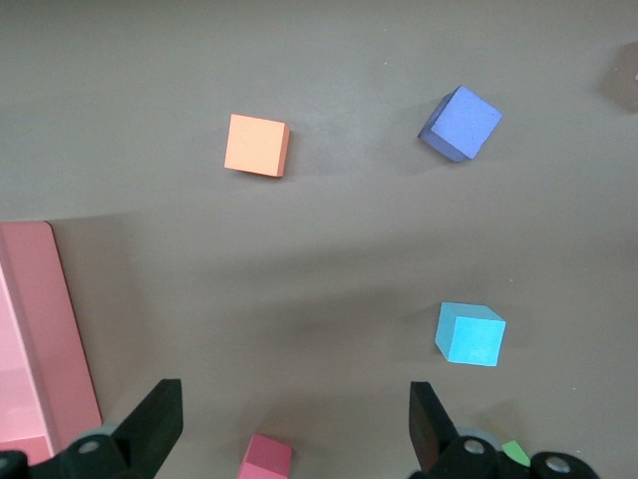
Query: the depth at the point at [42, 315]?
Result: 45.6cm.
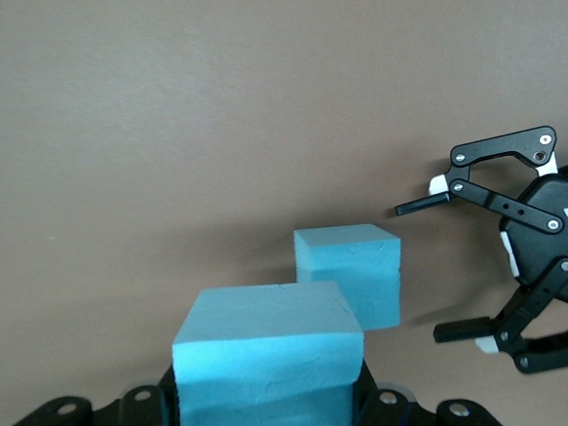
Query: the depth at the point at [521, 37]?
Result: 28.7cm.
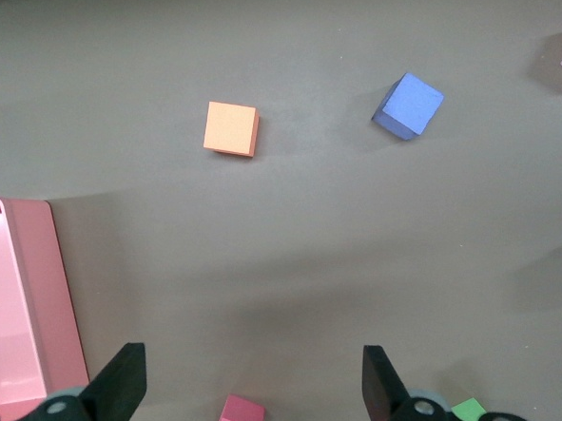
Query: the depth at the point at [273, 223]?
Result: 54.2cm.
